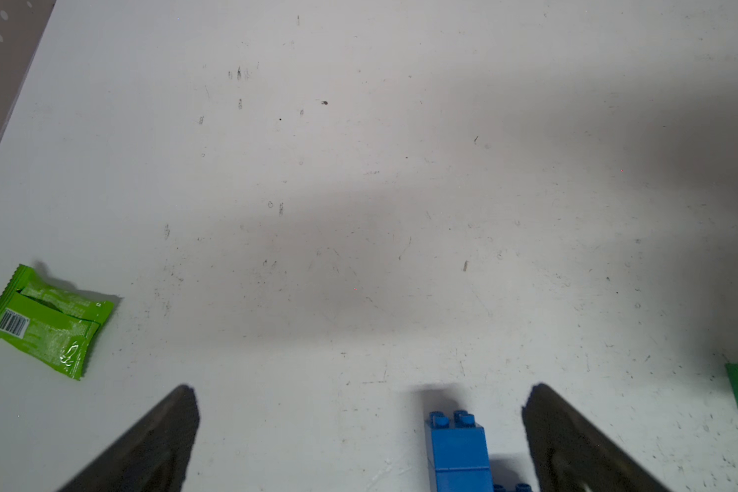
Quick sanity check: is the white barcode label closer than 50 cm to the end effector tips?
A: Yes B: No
A: Yes
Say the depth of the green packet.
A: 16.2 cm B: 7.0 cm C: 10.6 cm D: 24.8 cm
D: 24.8 cm
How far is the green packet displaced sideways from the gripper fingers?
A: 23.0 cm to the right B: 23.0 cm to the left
B: 23.0 cm to the left
